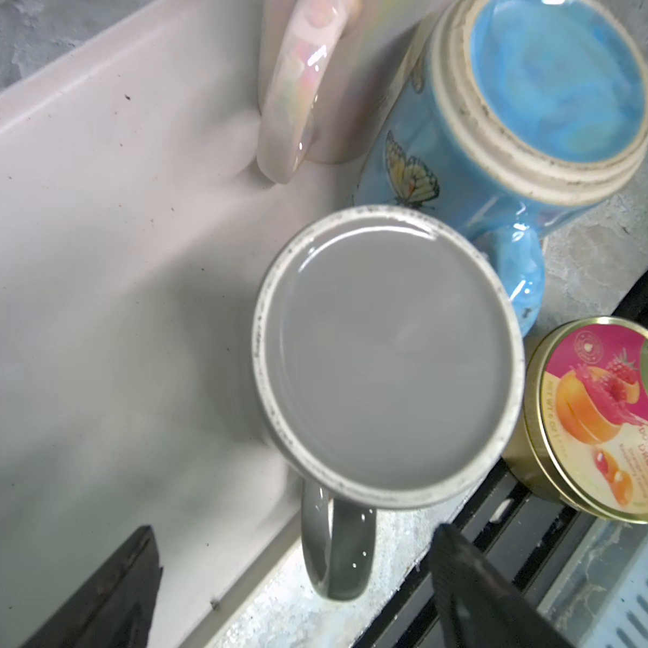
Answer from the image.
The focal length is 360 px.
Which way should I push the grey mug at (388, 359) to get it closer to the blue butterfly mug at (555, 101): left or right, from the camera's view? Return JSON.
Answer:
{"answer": "right"}
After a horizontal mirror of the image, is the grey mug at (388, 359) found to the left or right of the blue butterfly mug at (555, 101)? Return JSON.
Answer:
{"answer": "right"}
